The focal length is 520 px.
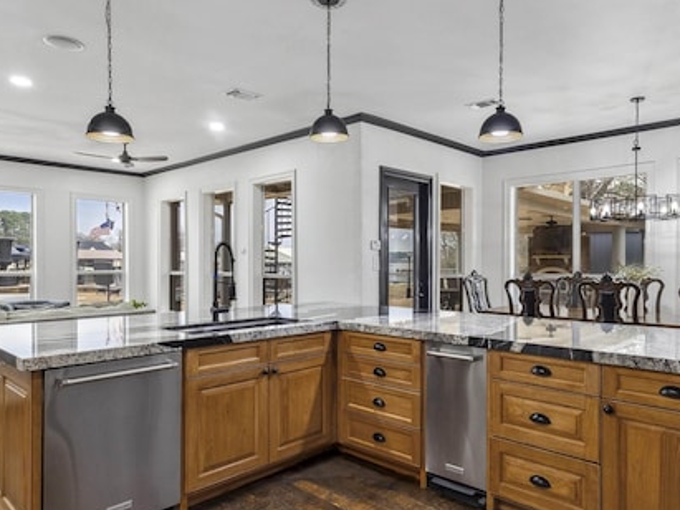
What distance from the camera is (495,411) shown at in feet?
8.47

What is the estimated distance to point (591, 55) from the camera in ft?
12.6

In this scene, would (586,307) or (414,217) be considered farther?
(414,217)

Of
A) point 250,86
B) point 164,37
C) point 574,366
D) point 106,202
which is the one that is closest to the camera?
point 574,366

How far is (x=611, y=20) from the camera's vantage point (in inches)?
130

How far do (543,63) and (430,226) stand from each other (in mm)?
2548

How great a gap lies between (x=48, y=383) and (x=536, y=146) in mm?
6045

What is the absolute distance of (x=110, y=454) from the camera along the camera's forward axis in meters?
2.38

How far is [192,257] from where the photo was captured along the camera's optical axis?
7932 millimetres

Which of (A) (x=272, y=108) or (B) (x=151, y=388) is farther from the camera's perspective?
(A) (x=272, y=108)

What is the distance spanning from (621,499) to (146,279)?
324 inches

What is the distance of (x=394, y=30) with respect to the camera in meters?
3.51

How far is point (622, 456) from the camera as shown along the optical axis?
7.04 feet

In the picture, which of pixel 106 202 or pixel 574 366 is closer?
pixel 574 366

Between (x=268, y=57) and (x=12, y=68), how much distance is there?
2077 millimetres

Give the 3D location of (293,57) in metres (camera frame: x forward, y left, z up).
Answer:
(4.00, 0.34, 1.50)

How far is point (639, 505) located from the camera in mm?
2105

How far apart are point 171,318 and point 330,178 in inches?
111

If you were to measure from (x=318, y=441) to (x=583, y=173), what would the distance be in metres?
4.76

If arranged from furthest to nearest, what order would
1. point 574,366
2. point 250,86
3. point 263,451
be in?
1. point 250,86
2. point 263,451
3. point 574,366

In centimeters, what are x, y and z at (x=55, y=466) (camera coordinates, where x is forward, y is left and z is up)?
(222, 118, -88)

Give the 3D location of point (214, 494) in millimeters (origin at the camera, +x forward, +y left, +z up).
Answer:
(2848, 677, -1295)

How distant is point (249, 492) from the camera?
2.93 meters
